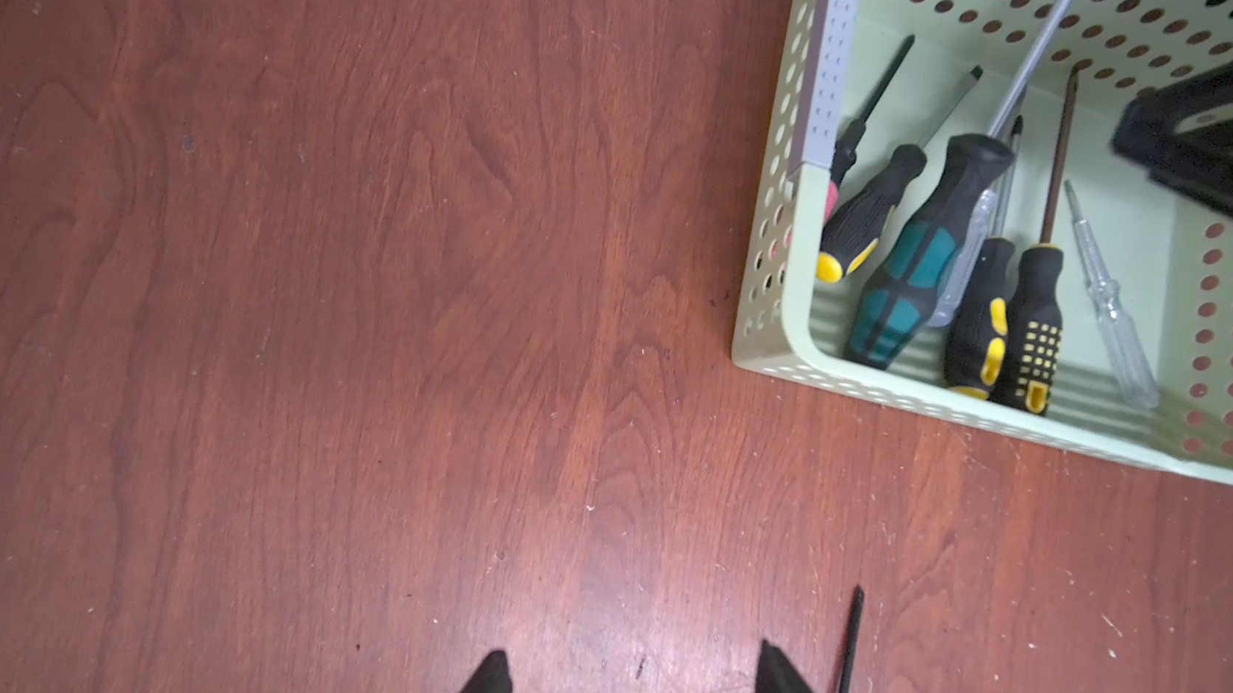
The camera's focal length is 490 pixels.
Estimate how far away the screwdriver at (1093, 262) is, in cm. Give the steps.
Actual span ≈ 13.6 cm
Opposite edges: (1065, 181), (1145, 408)
Apparent span = √((1145 - 1065)² + (408 - 181)²) = 241 px
Distance from the camera = focal length × actual span / apparent span = 490 × 13.6 / 241 = 27.7 cm
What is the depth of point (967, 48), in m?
0.275
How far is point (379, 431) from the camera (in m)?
0.218
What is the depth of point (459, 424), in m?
0.224
